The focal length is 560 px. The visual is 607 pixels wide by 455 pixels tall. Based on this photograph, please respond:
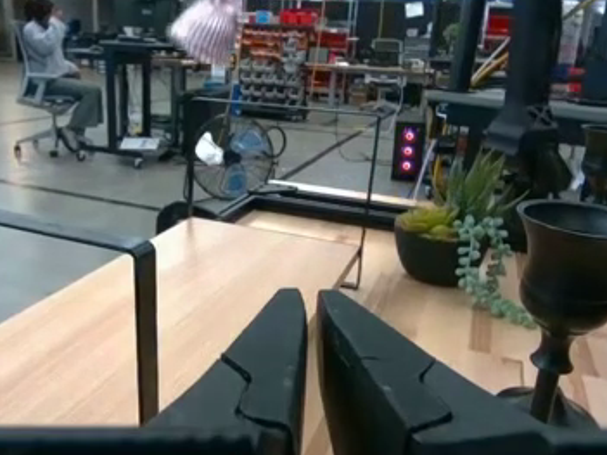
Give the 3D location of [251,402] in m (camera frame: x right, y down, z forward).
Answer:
(-0.006, 0.020, 0.064)

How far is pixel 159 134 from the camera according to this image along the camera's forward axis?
12.352 ft

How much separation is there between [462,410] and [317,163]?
353.1cm

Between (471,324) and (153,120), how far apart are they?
350.8 cm

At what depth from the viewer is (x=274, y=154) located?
11.131 feet

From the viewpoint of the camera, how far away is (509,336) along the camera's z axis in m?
0.552

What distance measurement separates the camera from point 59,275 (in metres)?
2.269

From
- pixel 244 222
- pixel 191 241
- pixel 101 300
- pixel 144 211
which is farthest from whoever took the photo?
pixel 144 211

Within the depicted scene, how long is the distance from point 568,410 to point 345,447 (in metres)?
0.380

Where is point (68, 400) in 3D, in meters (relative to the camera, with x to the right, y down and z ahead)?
(-0.132, 0.097, 0.305)

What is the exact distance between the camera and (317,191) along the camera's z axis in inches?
35.84

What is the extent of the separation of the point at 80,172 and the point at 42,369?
129.73 inches

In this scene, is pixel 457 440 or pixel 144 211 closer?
pixel 457 440

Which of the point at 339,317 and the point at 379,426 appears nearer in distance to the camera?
the point at 379,426

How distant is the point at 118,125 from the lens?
11.888 feet

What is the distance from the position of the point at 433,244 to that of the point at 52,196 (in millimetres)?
2765

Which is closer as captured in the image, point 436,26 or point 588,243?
point 588,243

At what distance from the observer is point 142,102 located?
360.7cm

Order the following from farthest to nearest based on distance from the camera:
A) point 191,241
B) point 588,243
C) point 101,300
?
point 191,241 → point 101,300 → point 588,243

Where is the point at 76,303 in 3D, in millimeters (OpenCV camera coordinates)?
(-167, 56, 400)

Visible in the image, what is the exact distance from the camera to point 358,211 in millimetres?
846

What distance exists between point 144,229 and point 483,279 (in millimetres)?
2224

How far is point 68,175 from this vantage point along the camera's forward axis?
3263mm
